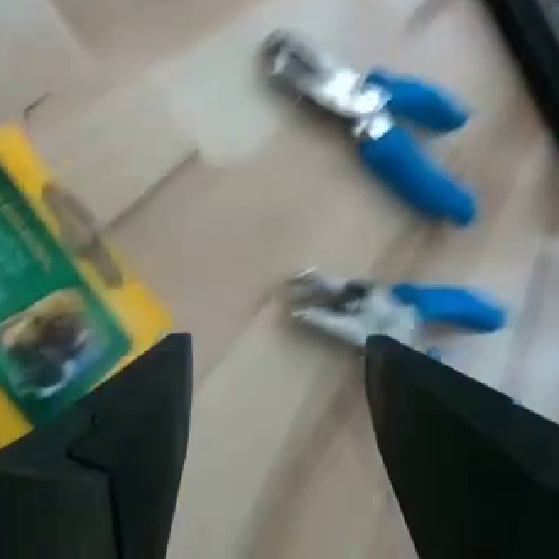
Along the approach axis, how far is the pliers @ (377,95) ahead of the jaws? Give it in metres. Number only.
0.16
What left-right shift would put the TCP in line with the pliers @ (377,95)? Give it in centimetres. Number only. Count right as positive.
6
